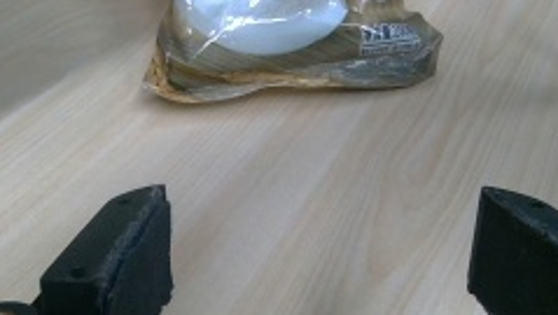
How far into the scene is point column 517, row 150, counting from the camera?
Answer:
23.5cm
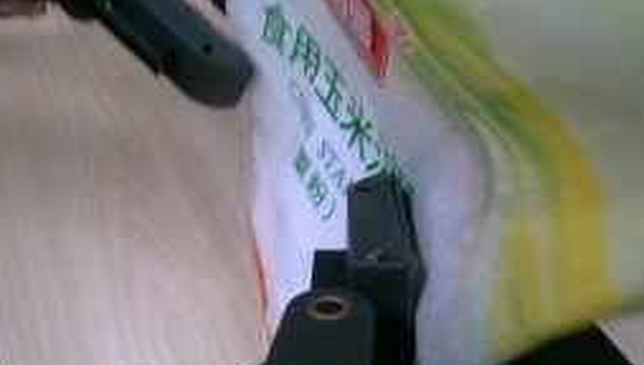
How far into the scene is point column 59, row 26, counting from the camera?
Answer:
34.5cm
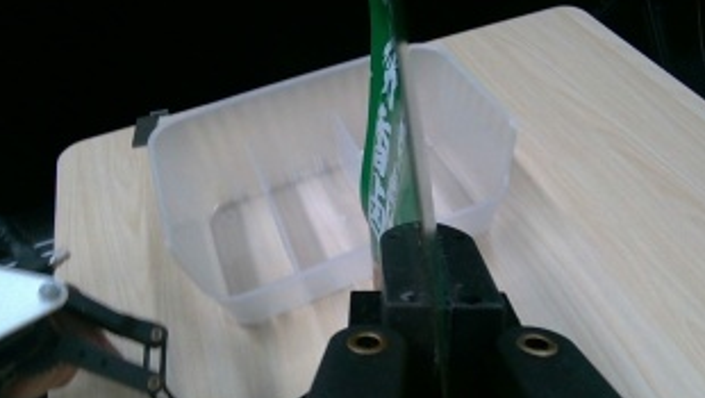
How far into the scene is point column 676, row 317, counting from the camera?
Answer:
32.3cm
